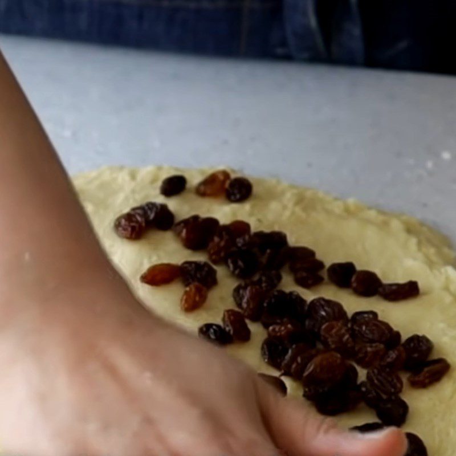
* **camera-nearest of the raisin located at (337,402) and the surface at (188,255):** raisin located at (337,402)
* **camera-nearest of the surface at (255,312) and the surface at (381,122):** surface at (255,312)
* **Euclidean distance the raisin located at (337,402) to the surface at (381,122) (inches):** 9
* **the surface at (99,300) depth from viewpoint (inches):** 18
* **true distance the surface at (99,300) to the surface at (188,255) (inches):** 6
